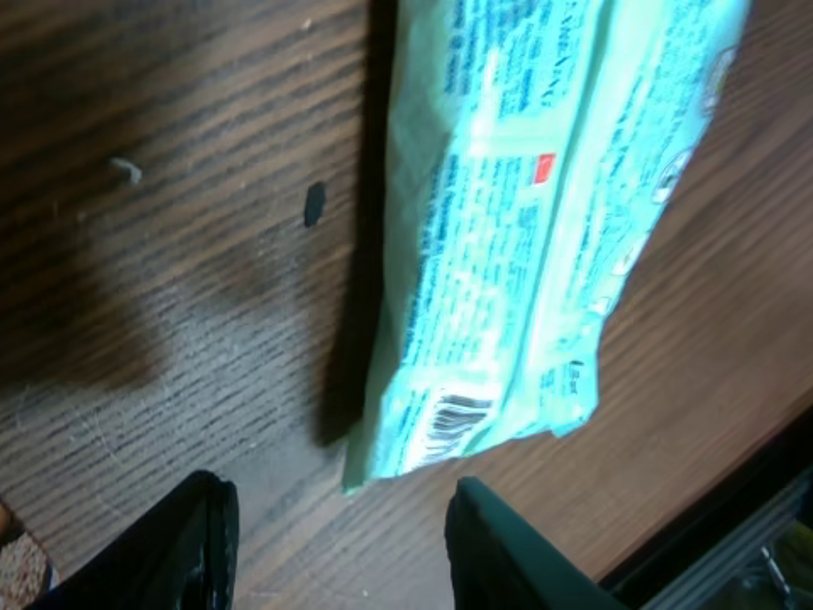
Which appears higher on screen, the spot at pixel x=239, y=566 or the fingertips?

the fingertips

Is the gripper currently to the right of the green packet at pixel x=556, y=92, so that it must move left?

no

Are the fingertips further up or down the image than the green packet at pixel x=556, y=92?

down

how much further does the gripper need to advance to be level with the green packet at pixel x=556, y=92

0.024 m

